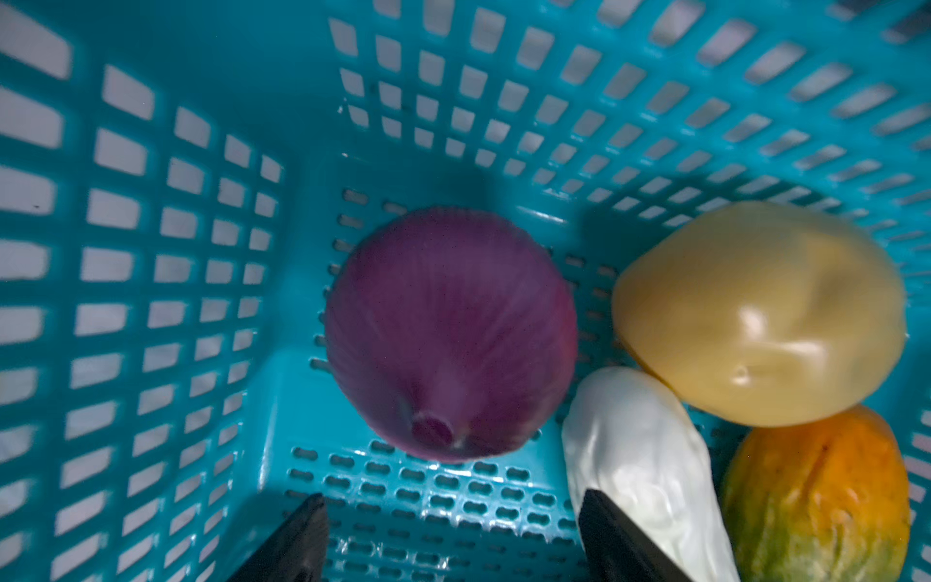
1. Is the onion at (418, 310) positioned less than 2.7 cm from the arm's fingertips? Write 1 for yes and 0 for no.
0
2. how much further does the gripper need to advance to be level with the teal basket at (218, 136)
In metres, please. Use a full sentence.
The teal basket at (218, 136) lies ahead of the gripper tips, along the gripper axis, by 0.035 m.
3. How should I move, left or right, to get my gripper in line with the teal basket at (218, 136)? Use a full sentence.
With the gripper as reference, the teal basket at (218, 136) sits to the left.
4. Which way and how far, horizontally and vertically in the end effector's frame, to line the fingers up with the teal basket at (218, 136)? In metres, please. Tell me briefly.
You'd move 0.060 m to the left and 0.089 m up.
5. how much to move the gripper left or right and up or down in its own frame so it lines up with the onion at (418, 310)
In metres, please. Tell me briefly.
You'd move 0.007 m to the left and 0.055 m up.
